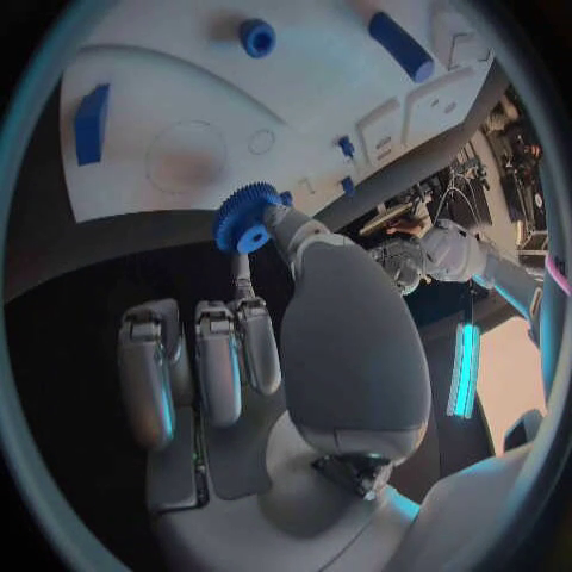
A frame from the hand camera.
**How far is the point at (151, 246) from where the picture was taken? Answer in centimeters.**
approx. 16.6 centimeters

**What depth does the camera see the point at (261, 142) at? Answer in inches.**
approx. 4.5 inches

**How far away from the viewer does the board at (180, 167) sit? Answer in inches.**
approx. 3.8 inches

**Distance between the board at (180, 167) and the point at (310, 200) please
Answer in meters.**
approx. 0.229 meters

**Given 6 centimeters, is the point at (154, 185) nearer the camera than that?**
nope

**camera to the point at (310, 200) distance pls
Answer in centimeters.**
approx. 27.7 centimeters

